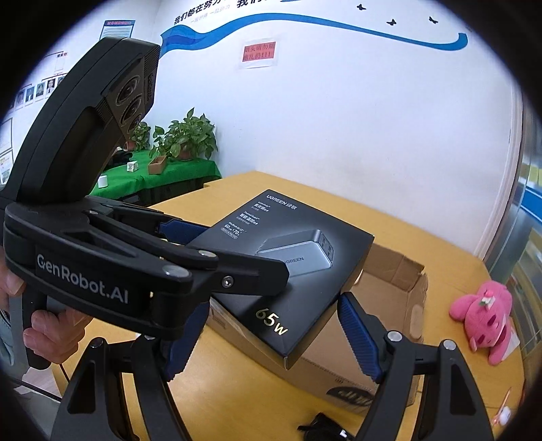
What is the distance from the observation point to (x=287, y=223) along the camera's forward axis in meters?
0.139

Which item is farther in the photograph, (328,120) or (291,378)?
(328,120)

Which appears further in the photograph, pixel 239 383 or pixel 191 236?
pixel 239 383

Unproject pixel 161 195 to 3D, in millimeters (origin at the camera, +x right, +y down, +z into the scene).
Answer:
(-691, -167, 1186)

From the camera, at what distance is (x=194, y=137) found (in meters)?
1.151

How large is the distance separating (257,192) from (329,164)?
0.384 meters

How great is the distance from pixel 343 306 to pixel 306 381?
187mm

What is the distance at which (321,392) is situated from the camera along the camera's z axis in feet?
0.634

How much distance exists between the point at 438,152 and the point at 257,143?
949 mm

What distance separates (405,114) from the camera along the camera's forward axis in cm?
67.9

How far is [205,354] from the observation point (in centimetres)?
25.5

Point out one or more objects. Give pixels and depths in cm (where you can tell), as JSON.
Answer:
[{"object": "cardboard box", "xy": [400, 281], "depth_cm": 41.3}, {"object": "charger box", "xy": [316, 288], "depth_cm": 10.2}, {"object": "black plug", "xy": [325, 427]}]

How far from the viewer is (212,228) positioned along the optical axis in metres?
0.145

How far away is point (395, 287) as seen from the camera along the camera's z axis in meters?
0.419

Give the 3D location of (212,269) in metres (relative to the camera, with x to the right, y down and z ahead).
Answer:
(-0.020, 0.016, 0.066)

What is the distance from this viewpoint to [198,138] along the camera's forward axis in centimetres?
114.8

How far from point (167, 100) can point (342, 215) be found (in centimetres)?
174.3

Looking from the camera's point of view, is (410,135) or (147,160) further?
(147,160)
